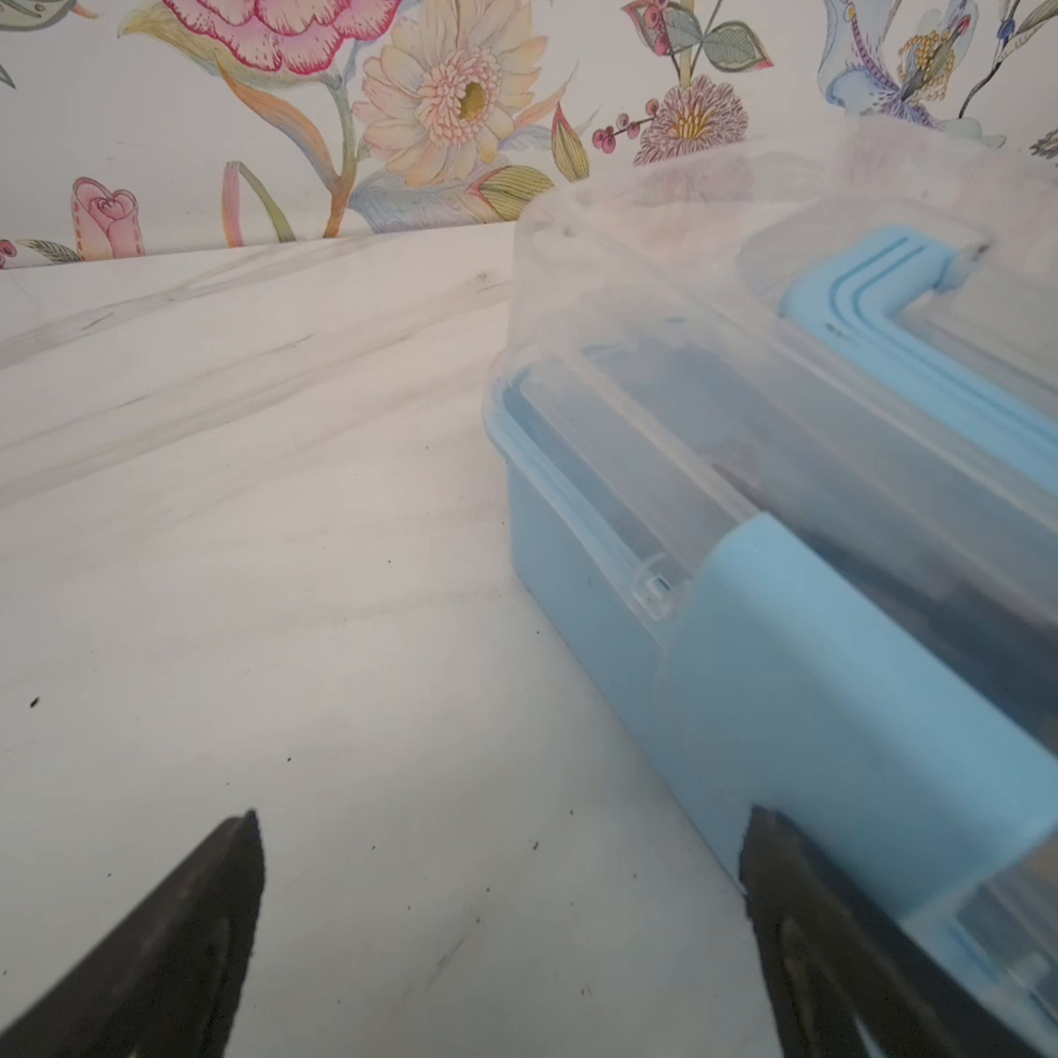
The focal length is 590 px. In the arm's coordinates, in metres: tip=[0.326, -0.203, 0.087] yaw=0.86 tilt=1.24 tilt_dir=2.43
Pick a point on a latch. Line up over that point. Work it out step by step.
Latch: pixel (860, 725)
Spot straight below the gripper: (501, 963)
Error right in the picture ≈ 0.046 m
Error up in the picture ≈ 0.005 m
Picture right, in the arm's axes = (cos(yaw), sin(yaw)) = (cos(0.86), sin(0.86)) = (0.652, 0.758)
Picture up, in the arm's axes = (-sin(yaw), cos(yaw)) = (-0.758, 0.652)
Move = error right × picture right + error up × picture up = 0.046 × (0.652, 0.758) + 0.005 × (-0.758, 0.652) = (0.026, 0.038) m
Goal = tip + move = (0.326, -0.203) + (0.026, 0.038) = (0.352, -0.165) m
Length of the move = √(0.026² + 0.038²) = 0.046 m
Lined up before moving (within 0.02 m)? 0.046 ≥ 0.02, so no
